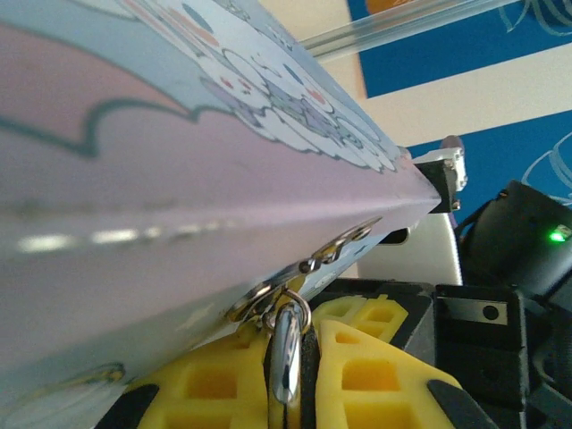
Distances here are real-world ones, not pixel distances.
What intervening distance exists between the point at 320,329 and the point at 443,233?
0.338 feet

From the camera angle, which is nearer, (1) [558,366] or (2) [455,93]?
(1) [558,366]

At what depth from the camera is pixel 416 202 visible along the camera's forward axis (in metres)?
0.121

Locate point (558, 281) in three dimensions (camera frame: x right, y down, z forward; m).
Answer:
(0.156, 0.040, 0.200)

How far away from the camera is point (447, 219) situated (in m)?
0.164

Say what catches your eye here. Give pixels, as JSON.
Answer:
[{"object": "padlock", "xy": [286, 353]}]

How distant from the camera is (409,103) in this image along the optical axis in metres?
0.655

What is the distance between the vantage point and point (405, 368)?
2.69 inches

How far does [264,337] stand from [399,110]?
656 mm

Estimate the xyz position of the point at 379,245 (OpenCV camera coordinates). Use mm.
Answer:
(46, 16, 175)

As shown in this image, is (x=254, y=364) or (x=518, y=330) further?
(x=518, y=330)

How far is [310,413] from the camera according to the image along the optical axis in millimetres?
63

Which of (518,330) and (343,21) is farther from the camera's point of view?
(343,21)

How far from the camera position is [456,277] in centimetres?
16.7

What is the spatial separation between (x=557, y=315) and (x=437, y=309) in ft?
0.324

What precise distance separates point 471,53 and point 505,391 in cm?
65.8

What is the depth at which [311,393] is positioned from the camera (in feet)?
0.218

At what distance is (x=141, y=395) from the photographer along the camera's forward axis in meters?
0.060
